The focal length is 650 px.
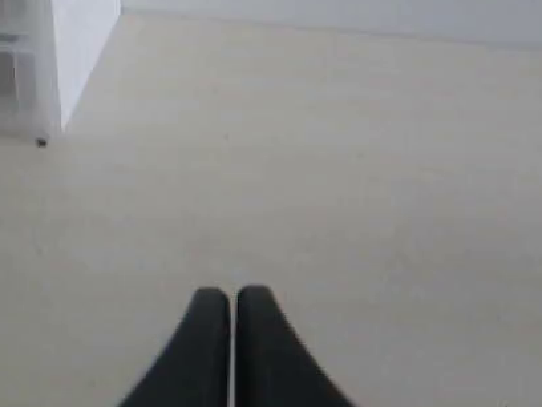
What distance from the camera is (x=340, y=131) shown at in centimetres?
52.4

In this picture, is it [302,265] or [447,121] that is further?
[447,121]

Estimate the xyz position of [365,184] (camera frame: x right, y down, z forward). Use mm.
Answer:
(67, -14, 467)

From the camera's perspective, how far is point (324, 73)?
1.993ft

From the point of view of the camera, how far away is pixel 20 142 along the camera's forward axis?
461mm

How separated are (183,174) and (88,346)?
0.157 m

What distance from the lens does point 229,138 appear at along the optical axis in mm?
496

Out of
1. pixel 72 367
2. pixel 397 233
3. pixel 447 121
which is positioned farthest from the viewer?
pixel 447 121

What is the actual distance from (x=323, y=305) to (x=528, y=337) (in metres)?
0.109

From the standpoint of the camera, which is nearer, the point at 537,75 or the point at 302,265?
the point at 302,265

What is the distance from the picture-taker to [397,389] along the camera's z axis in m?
0.328

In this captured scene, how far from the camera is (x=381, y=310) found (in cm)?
36.9

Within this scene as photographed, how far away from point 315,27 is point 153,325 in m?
0.439

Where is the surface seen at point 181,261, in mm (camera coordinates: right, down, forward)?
(-52, 33, 381)

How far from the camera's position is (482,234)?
435 mm

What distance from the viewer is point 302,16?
681 millimetres

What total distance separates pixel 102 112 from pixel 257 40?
211 millimetres

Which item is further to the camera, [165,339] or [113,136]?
[113,136]

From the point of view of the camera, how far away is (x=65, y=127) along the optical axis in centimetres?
48.4

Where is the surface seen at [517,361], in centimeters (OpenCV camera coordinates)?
(12.6, 8.0, 35.2)

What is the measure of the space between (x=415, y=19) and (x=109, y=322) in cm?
48.6

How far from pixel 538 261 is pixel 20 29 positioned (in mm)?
365

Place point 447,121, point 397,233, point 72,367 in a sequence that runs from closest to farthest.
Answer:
point 72,367
point 397,233
point 447,121
